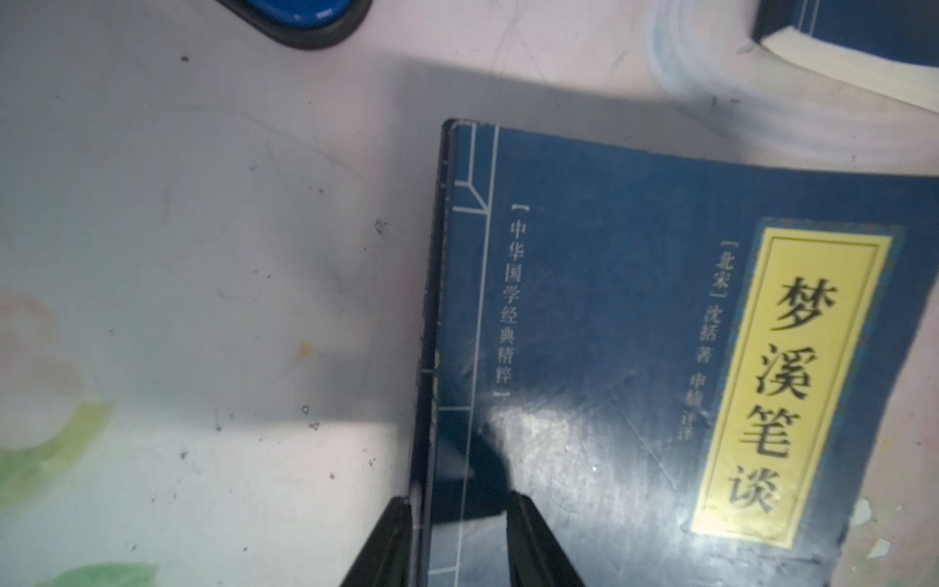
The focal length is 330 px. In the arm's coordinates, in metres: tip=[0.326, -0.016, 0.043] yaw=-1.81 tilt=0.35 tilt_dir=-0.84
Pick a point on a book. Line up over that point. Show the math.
Book: pixel (673, 312)
Going straight down, the gripper lands at: (459, 500)
Gap right in the image ≈ 0.061 m
Gap up in the image ≈ 0.051 m
Image right, in the arm's axes = (cos(yaw), sin(yaw)) = (cos(-1.81), sin(-1.81)) = (-0.237, -0.972)
Image up, in the arm's axes = (-sin(yaw), cos(yaw)) = (0.972, -0.237)
Move = gap right × image right + gap up × image up = 0.061 × (-0.237, -0.972) + 0.051 × (0.972, -0.237) = (0.035, -0.071) m
Target = tip + move = (0.326, -0.016) + (0.035, -0.071) = (0.361, -0.087) m
Length of the move = √(0.035² + (-0.071)²) = 0.079 m
Lined up before the move (within 0.02 m)? 0.079 ≥ 0.02, so no
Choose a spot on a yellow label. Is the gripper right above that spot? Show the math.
Yellow label: pixel (816, 274)
Going straight down, the gripper lands at: (459, 500)
Gap right in the image ≈ 0.097 m
Gap up in the image ≈ 0.061 m
Image right, in the arm's axes = (cos(yaw), sin(yaw)) = (cos(-1.81), sin(-1.81)) = (-0.237, -0.972)
Image up, in the arm's axes = (-sin(yaw), cos(yaw)) = (0.972, -0.237)
Move = gap right × image right + gap up × image up = 0.097 × (-0.237, -0.972) + 0.061 × (0.972, -0.237) = (0.036, -0.109) m
Target = tip + move = (0.326, -0.016) + (0.036, -0.109) = (0.362, -0.125) m
Length of the move = √(0.036² + (-0.109)²) = 0.115 m
Lined up (within 0.02 m)? 0.115 ≥ 0.02, so no
